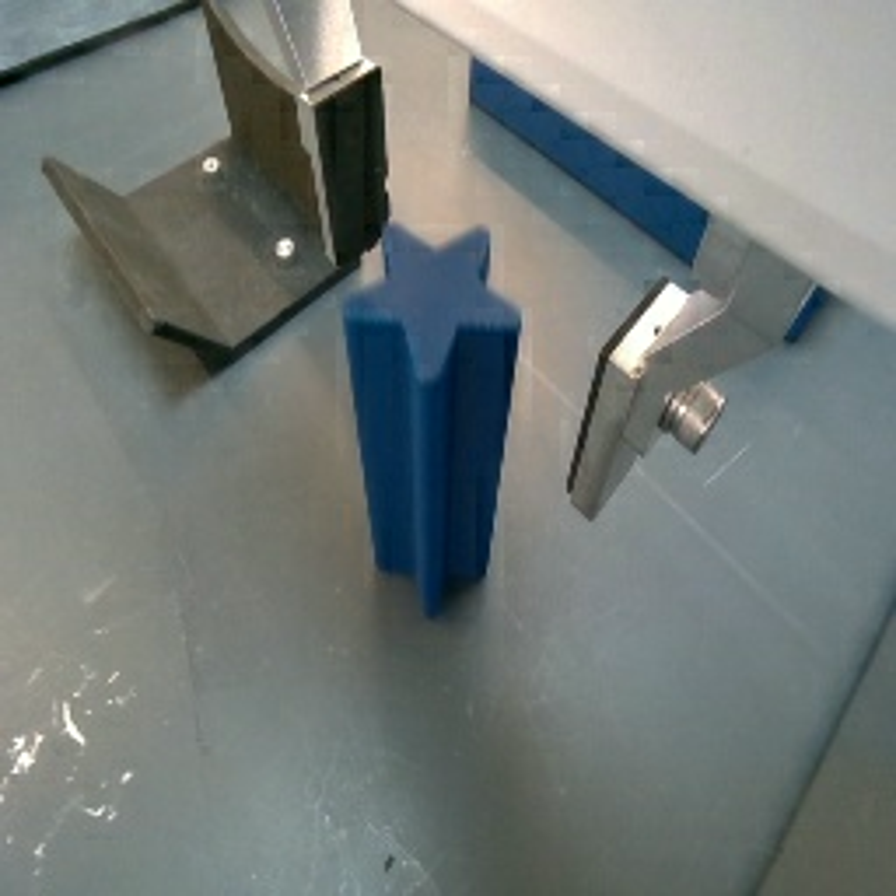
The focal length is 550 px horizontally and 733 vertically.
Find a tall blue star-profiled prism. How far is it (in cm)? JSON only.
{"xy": [432, 348], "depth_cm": 12.6}
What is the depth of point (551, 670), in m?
0.193
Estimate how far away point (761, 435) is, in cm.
23.9
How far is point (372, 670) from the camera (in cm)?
19.3
